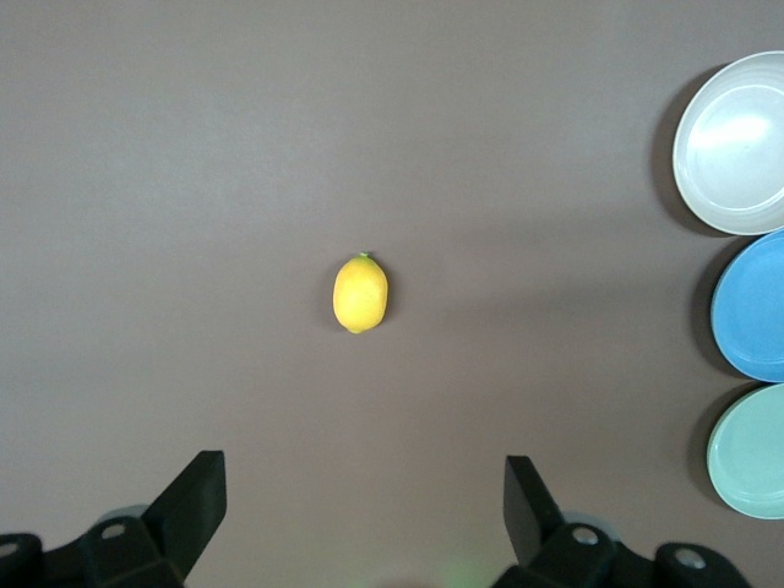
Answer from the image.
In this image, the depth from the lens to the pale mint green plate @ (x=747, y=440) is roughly 62.5 centimeters.
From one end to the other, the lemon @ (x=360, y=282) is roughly 9.0 centimeters.
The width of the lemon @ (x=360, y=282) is 5.9 centimeters.
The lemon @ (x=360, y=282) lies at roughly 52.7 centimeters from the camera.
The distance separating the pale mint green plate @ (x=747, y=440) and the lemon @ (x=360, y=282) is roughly 55.5 centimeters.
